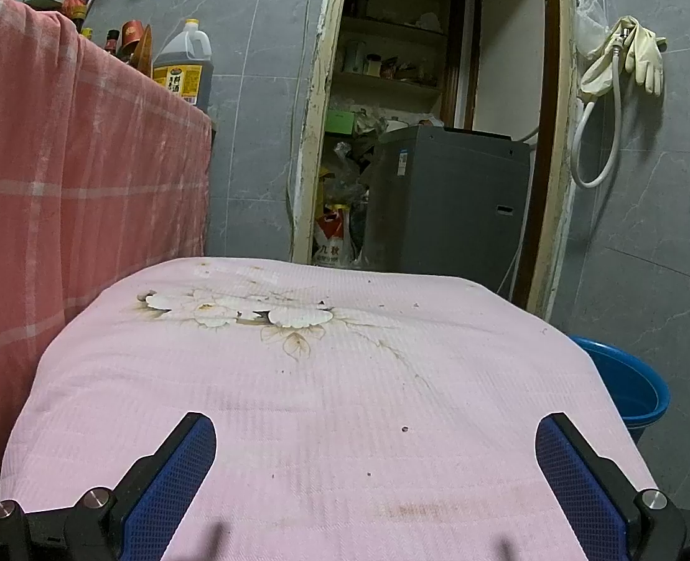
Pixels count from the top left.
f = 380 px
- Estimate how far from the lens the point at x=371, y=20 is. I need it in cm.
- 186.4 centimetres from the camera.
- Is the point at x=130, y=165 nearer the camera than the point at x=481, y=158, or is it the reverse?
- The point at x=130, y=165 sits closer.
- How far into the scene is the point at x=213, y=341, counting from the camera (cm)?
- The depth is 24.8 centimetres.
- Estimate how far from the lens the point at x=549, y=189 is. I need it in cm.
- Roughly 99.3 centimetres.
